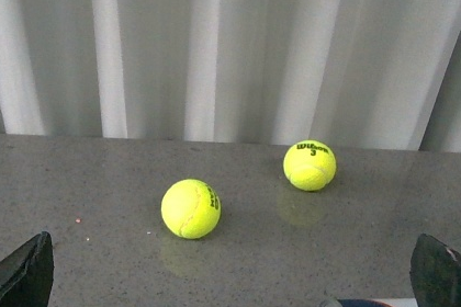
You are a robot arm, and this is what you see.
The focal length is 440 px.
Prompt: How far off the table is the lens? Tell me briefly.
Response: The camera is at 34.2cm.

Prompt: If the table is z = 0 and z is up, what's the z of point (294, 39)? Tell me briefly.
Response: Its height is 17.2cm.

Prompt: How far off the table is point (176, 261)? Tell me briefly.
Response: It's 0.0cm up.

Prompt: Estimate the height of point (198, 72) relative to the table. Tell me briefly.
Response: It's 11.7cm up.

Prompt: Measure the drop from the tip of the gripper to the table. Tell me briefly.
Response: The tips are 27.1cm up.

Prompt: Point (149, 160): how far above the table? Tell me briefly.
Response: Its height is 0.0cm.

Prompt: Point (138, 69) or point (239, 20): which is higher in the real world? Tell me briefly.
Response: Point (239, 20) is higher.

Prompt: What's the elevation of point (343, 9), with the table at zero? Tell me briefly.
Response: Its height is 22.1cm.

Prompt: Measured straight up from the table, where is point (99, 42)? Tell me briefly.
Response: It's 15.6cm up.

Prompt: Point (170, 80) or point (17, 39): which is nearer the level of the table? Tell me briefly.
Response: Point (170, 80) is lower.

